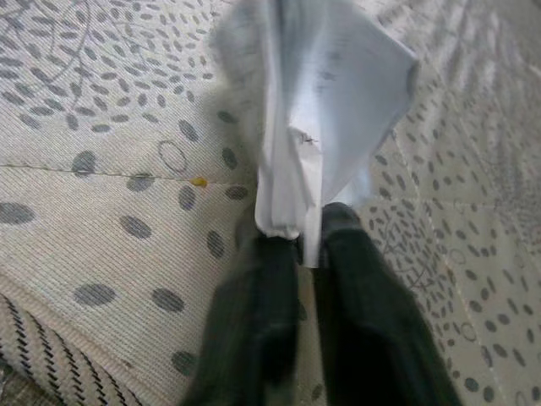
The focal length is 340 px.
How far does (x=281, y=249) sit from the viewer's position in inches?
3.24

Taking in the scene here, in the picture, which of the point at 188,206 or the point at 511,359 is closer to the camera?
the point at 188,206

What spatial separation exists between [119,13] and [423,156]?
15.5cm

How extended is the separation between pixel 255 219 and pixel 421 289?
8.1 cm

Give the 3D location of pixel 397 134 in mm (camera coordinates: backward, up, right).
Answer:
(-178, 34, 67)

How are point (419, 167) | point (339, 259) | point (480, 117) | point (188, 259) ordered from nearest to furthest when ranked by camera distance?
point (339, 259) → point (188, 259) → point (419, 167) → point (480, 117)

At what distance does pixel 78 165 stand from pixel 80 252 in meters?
0.02

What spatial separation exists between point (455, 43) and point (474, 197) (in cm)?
18.9

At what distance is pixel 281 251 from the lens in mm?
82

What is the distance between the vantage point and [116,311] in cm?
7.7

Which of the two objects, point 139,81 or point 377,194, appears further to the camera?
point 377,194

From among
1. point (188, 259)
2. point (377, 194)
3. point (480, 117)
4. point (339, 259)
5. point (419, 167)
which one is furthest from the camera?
point (480, 117)

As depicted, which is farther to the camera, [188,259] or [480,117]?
[480,117]

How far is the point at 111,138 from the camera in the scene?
3.79 inches

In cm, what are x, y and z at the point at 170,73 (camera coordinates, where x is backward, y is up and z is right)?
(-11.8, 4.4, -3.4)

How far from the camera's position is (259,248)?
0.281ft

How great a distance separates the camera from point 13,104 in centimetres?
8.7

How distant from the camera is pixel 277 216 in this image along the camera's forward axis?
91mm

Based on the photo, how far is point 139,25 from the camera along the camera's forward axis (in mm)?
121

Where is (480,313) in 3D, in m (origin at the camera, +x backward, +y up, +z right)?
(-0.150, -0.049, 0.093)

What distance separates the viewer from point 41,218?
7.8 cm

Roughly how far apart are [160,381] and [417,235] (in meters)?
0.12

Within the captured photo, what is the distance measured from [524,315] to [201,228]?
169 mm
